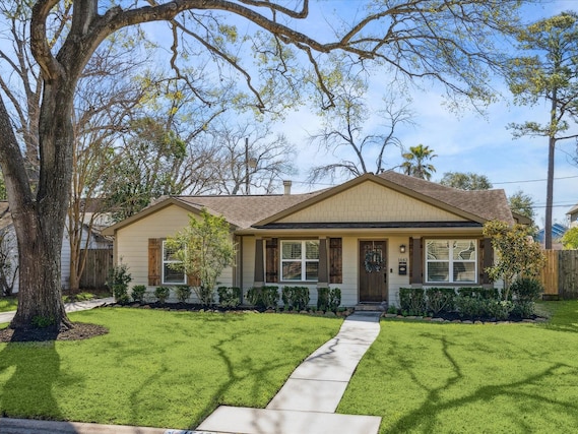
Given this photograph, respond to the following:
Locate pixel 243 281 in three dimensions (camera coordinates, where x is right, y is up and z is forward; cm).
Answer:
(-145, -203, 1676)

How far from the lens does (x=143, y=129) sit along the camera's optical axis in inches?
770

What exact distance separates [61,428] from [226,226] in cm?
990

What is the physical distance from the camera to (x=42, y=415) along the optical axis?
555cm

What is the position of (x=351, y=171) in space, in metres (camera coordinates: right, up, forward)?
(3.90, 2.83, 32.51)

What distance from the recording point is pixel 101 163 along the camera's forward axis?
20.5 meters

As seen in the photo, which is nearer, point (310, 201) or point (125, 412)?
point (125, 412)

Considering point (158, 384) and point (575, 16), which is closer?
point (158, 384)

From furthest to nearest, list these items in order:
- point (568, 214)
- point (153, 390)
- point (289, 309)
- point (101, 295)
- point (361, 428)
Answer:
point (568, 214)
point (101, 295)
point (289, 309)
point (153, 390)
point (361, 428)

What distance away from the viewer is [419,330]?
35.8 feet

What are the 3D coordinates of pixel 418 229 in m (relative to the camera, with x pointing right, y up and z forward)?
(3.65, -0.34, 14.80)

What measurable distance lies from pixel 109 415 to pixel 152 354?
105 inches

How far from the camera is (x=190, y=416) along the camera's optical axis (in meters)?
5.52

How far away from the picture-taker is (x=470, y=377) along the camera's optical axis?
22.6 feet

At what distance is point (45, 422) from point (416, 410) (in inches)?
151

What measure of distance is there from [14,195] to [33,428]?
5589 mm

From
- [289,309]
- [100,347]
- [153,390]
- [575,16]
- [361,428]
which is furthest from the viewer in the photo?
[575,16]

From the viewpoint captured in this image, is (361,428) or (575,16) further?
(575,16)

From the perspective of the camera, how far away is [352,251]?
52.3ft

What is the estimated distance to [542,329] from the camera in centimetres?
1115

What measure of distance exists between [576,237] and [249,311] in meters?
18.9

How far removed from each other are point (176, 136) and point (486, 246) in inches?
684

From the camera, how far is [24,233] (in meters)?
9.63
